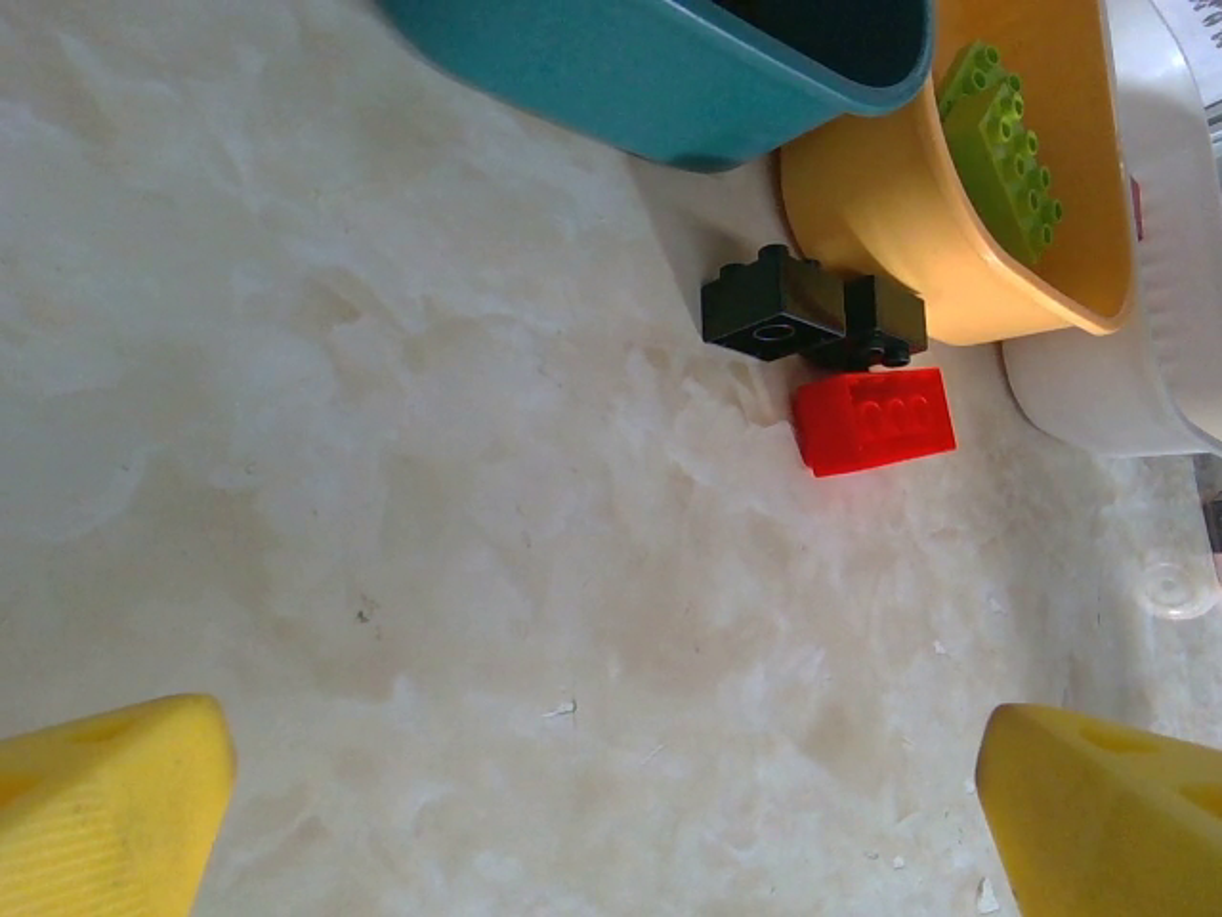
Question: Going by the image alone, is the dark teal tub at x=690, y=85 on the right or the left of the orange-yellow tub at x=875, y=201?
(a) right
(b) left
Answer: (b)

Question: Assuming the red lego at x=860, y=421 stays put, should the orange-yellow tub at x=875, y=201 be carried down or up in the picture to reach it?
(a) up
(b) down
Answer: (b)

Question: what's the camera-frame offset from the dark teal tub at x=690, y=85 to the red lego at x=860, y=421 (left/right, up/down, forward/back)?
(a) right by 0.06 m; down by 0.08 m; forward by 0.06 m
(b) left by 0.06 m; up by 0.08 m; forward by 0.06 m
(c) right by 0.06 m; up by 0.08 m; forward by 0.06 m
(d) left by 0.06 m; down by 0.08 m; forward by 0.06 m
Answer: (a)

Question: Is the red lego at x=860, y=421 wider than 0.02 m in width?
(a) No
(b) Yes
Answer: (b)

